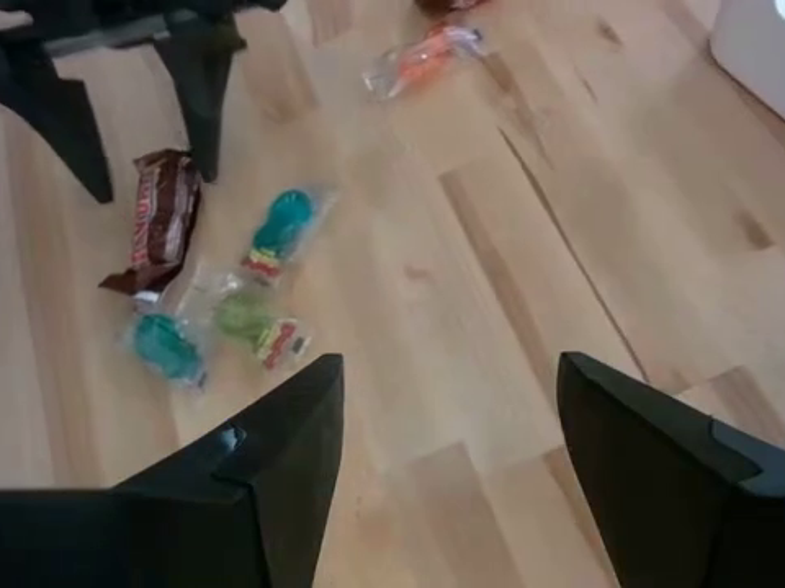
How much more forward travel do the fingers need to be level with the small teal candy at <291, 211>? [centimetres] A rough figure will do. 20 cm
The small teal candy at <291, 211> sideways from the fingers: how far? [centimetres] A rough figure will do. left: 8 cm
